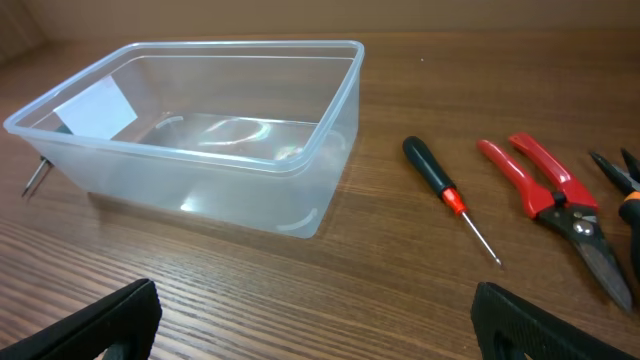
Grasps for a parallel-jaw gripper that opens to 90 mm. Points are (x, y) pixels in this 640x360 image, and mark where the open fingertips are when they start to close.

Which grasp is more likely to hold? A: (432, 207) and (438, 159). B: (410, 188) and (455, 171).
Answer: B

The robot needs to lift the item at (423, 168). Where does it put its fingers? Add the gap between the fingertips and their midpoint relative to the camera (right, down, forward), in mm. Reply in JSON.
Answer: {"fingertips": [[414, 185], [452, 173]], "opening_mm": 39, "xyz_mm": [108, 1, 300]}

